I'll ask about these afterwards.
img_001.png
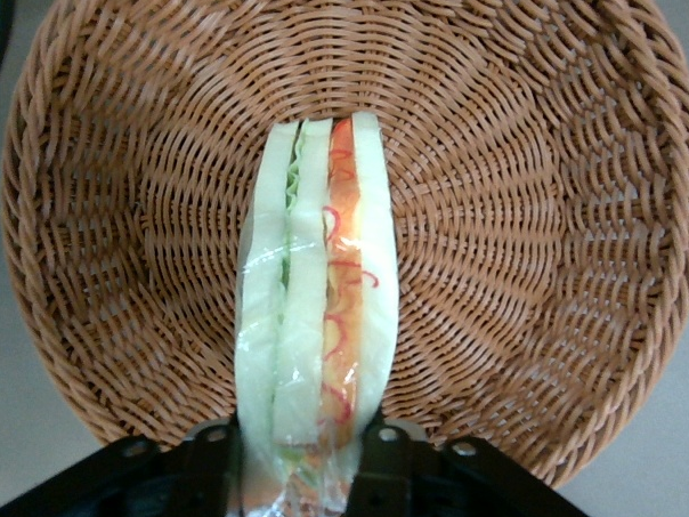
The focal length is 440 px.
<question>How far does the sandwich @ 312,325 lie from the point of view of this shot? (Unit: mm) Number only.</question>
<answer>129</answer>
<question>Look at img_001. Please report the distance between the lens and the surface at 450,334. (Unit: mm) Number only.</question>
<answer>226</answer>
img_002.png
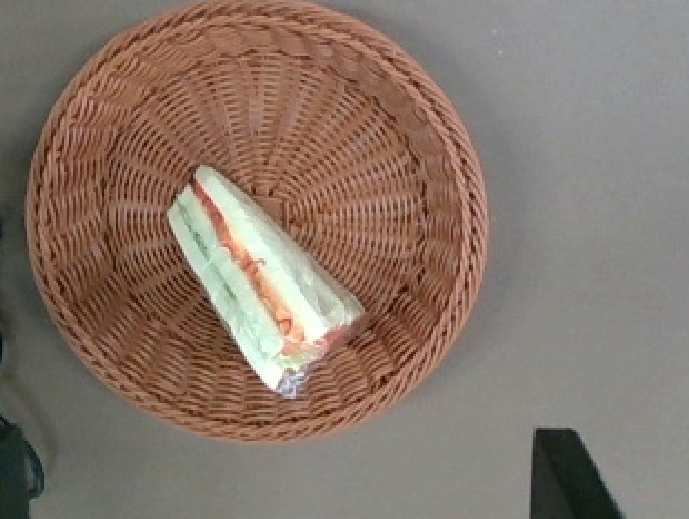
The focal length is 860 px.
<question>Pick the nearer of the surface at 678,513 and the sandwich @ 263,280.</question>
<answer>sandwich @ 263,280</answer>
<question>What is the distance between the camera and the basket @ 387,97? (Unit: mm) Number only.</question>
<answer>542</answer>
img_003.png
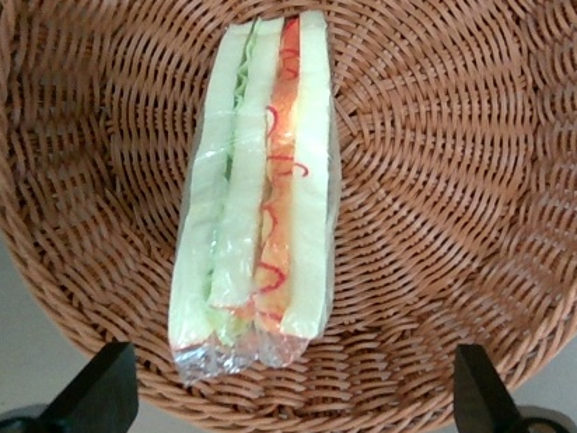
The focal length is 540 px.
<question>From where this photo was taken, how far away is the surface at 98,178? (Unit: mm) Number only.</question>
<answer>283</answer>
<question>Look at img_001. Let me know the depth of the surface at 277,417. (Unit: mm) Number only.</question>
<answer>118</answer>
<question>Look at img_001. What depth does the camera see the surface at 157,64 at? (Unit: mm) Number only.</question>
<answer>203</answer>
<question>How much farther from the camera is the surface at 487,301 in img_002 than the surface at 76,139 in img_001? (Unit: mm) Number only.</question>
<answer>423</answer>
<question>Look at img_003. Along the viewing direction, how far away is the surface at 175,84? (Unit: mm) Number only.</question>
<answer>268</answer>
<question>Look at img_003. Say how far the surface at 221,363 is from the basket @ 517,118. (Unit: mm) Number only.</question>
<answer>178</answer>
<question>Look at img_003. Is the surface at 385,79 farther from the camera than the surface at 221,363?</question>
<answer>Yes</answer>
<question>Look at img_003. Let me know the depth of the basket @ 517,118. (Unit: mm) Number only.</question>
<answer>252</answer>
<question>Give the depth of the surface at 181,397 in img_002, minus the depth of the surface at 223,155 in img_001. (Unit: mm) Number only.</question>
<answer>376</answer>
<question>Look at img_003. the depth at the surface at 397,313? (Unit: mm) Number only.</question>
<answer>284</answer>
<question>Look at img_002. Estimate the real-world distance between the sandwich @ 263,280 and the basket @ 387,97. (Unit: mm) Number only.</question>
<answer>140</answer>
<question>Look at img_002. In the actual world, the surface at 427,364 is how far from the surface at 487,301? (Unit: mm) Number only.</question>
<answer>77</answer>
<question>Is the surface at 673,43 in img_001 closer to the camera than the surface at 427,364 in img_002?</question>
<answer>Yes</answer>
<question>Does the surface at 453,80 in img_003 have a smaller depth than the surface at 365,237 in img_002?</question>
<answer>Yes</answer>
